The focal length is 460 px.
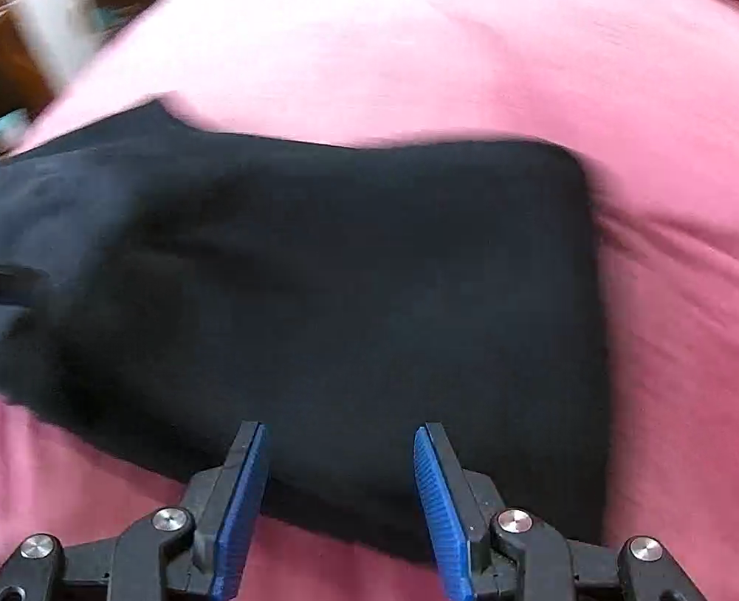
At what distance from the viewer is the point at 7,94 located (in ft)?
3.54

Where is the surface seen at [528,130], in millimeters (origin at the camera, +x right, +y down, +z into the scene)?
(113, -120, 291)

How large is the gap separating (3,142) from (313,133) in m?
1.38

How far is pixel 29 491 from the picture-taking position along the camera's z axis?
0.553 ft

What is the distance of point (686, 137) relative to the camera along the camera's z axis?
294 millimetres

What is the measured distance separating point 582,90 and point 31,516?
0.48 metres

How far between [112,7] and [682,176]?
2.51 meters

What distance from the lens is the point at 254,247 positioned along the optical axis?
0.644 ft

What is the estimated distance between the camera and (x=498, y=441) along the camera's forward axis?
5.38 inches

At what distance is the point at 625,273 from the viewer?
229 mm

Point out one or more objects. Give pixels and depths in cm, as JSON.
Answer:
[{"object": "pants", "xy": [312, 270], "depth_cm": 18.6}]

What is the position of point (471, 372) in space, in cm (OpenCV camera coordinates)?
(3.5, 2.4, 15.2)

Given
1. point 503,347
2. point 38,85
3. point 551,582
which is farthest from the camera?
point 38,85

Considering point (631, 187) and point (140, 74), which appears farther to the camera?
point (140, 74)

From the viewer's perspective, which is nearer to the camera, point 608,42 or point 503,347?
point 503,347

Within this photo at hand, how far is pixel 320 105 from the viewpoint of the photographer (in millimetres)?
317

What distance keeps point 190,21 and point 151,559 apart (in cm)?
61.2

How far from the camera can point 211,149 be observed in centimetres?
25.6
